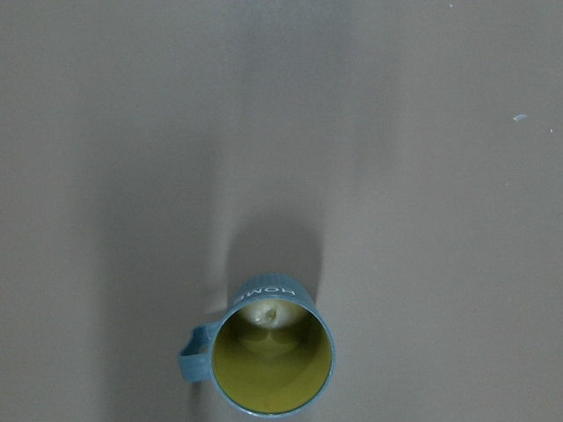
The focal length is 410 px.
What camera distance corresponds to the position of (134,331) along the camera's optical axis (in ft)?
1.18

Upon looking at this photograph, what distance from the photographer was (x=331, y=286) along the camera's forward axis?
36.7cm

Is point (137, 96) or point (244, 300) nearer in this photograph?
point (244, 300)

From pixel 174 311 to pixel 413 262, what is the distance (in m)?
0.22

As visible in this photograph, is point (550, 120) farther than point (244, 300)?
Yes

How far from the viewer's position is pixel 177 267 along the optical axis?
36.0 centimetres

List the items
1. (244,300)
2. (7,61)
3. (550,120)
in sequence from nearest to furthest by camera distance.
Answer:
(244,300), (7,61), (550,120)

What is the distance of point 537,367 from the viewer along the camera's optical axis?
1.241 feet

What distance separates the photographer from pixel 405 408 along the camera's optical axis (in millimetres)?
373

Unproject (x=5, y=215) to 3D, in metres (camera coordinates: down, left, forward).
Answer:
(0.005, 0.240, 0.352)

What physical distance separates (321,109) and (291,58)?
0.170ft

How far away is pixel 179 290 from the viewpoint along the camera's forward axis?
1.183ft

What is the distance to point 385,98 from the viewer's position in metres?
0.36

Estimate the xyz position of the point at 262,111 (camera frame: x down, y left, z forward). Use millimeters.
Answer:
(-87, 18, 360)

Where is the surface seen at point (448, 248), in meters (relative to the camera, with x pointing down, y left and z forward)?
(0.035, -0.151, 0.371)

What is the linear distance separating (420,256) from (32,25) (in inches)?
15.63

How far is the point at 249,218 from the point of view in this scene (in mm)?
362

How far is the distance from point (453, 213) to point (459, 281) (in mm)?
63

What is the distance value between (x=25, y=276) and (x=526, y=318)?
45.3 cm

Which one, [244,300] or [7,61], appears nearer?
[244,300]

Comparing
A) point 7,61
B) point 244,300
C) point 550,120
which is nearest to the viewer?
point 244,300

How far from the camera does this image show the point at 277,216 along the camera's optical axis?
1.190 ft

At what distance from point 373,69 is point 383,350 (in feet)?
0.83
